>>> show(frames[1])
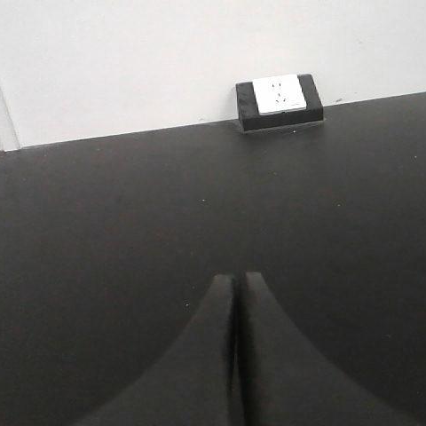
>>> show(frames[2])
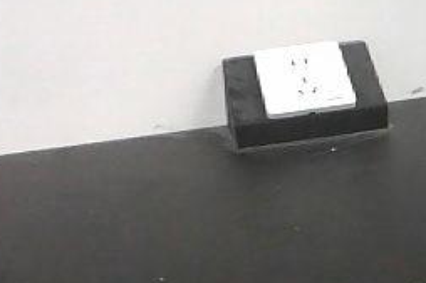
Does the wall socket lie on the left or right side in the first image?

right

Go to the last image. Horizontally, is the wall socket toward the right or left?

right

